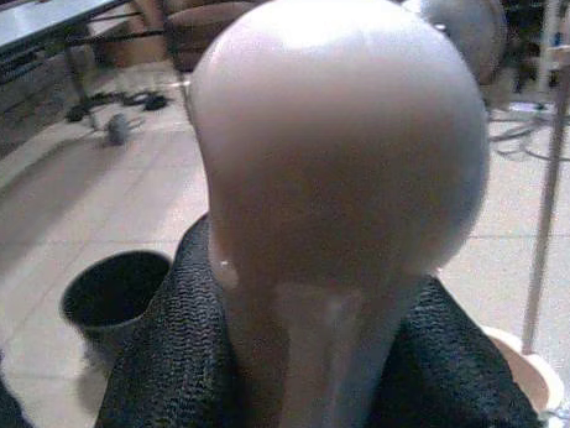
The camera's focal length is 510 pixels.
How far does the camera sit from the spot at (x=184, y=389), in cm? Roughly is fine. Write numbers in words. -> six centimetres
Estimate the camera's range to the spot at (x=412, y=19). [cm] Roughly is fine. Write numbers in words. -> six centimetres
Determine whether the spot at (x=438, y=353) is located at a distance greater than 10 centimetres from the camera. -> no
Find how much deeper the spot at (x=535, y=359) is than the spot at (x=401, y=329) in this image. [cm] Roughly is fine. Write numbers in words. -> eighty-four centimetres
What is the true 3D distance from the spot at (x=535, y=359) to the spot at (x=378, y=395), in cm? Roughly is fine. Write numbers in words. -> ninety-six centimetres
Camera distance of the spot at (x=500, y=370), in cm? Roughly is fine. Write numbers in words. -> seven centimetres
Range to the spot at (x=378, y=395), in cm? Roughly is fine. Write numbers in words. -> seven centimetres
